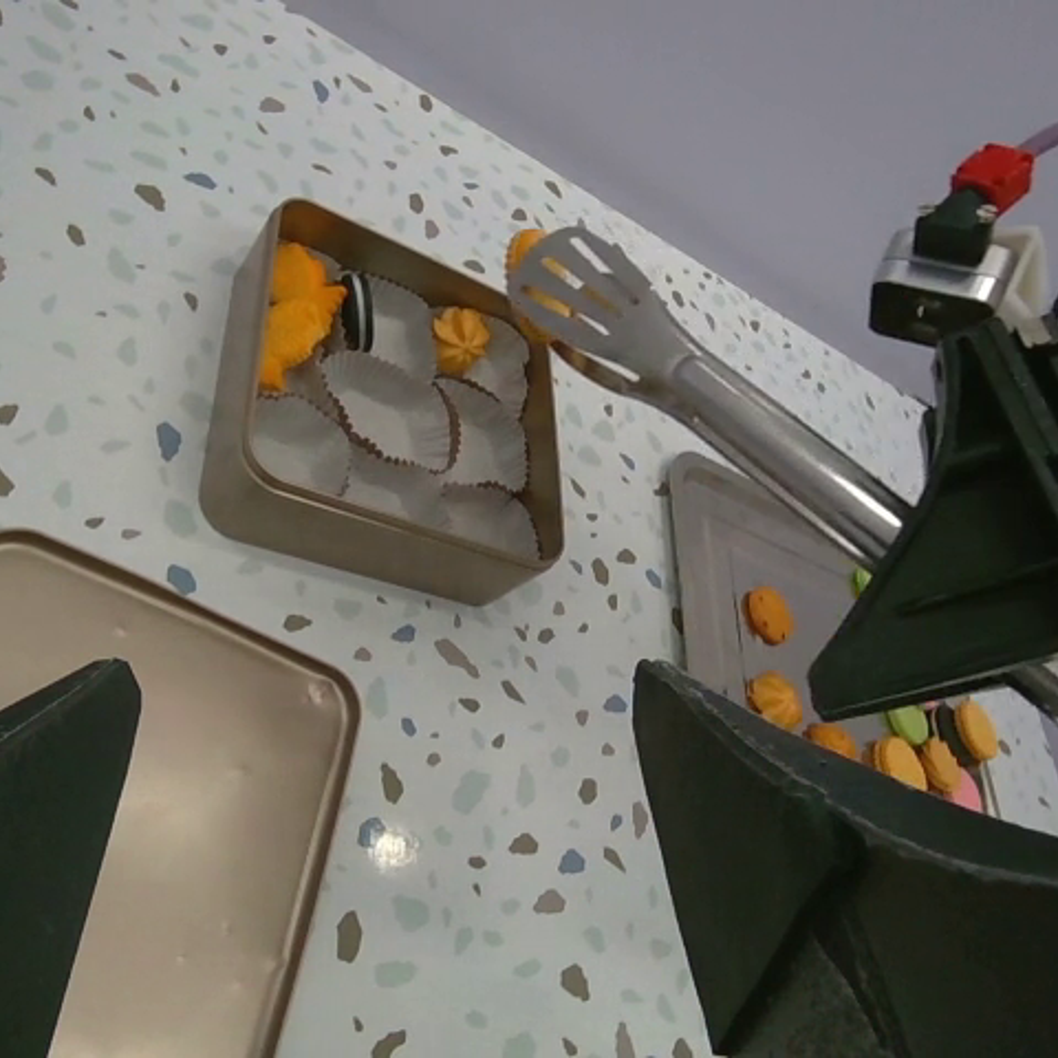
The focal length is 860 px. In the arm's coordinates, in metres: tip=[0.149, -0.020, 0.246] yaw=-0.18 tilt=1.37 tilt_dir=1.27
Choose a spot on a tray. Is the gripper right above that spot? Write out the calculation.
Tray: pixel (217, 854)
Where the gripper would land: (79, 855)
Gap right in the picture ≈ 0.055 m
Gap up in the picture ≈ 0.005 m
Picture right, in the arm's axes = (cos(yaw), sin(yaw)) = (cos(-0.18), sin(-0.18)) = (0.984, -0.179)
Picture up, in the arm's axes = (-sin(yaw), cos(yaw)) = (0.179, 0.984)
Move = gap right * picture right + gap up * picture up = 0.055 * (0.984, -0.179) + 0.005 * (0.179, 0.984) = (0.055, -0.005) m
New position = tip + move = (0.149, -0.020) + (0.055, -0.005) = (0.204, -0.025) m
Length of the move = sqrt(0.055^2 + (-0.005)^2) = 0.055 m
Lined up (within 0.02 m)? 0.055 >= 0.02, so no
